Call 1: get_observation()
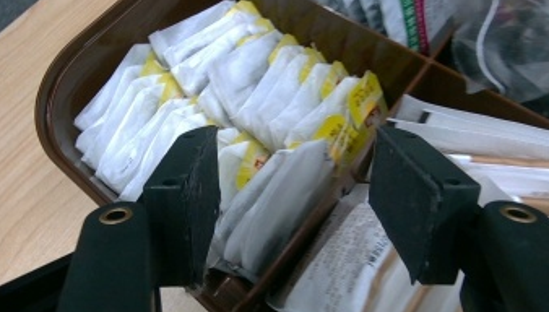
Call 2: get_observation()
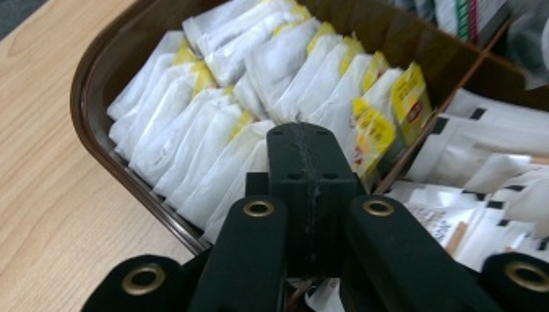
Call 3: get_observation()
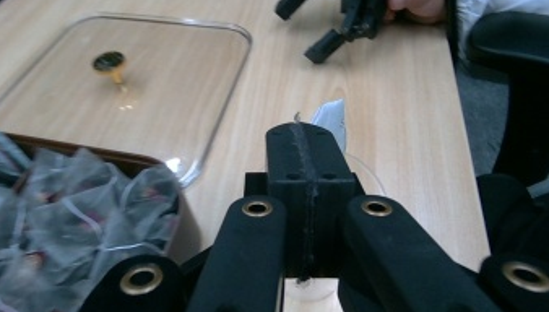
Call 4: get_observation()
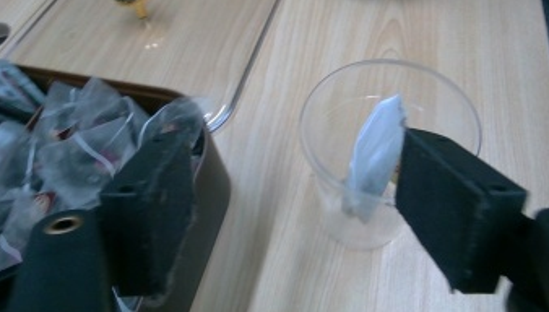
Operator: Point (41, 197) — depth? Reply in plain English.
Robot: Seen from the camera, point (41, 197) lies at a depth of 0.18m.
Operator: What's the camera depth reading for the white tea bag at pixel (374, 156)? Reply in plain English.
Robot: The distance between the lens and the white tea bag at pixel (374, 156) is 0.15m.
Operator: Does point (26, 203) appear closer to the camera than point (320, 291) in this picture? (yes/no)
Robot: yes
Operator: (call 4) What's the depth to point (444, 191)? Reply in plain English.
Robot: Measured from the camera, point (444, 191) is 0.08m away.
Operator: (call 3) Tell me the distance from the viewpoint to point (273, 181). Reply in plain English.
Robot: The distance from the camera to point (273, 181) is 0.09m.
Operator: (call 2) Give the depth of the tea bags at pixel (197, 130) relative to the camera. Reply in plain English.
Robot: The depth of the tea bags at pixel (197, 130) is 0.16m.
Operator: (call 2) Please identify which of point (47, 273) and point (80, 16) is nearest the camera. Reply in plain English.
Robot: Comparing how far point (47, 273) and point (80, 16) are from the camera, the nearer is point (47, 273).
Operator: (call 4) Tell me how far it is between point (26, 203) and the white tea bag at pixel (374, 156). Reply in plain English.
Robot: The distance from point (26, 203) to the white tea bag at pixel (374, 156) is 0.17m.
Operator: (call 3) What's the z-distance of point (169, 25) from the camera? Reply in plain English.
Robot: Along the camera's viewing axis, point (169, 25) is 0.45m out.
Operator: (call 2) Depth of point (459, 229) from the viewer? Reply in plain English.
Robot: From where the picture was taken, point (459, 229) is about 0.12m away.
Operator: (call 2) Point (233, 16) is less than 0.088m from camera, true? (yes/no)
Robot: no
